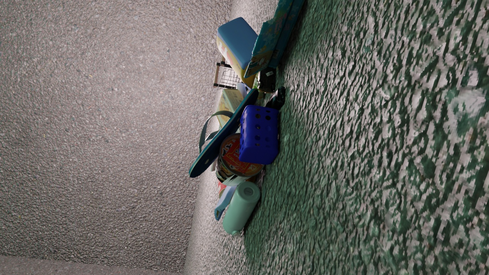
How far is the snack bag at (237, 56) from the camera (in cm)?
112.3
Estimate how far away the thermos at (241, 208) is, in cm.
96.5
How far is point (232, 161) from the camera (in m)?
0.878
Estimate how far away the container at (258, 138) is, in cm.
83.8
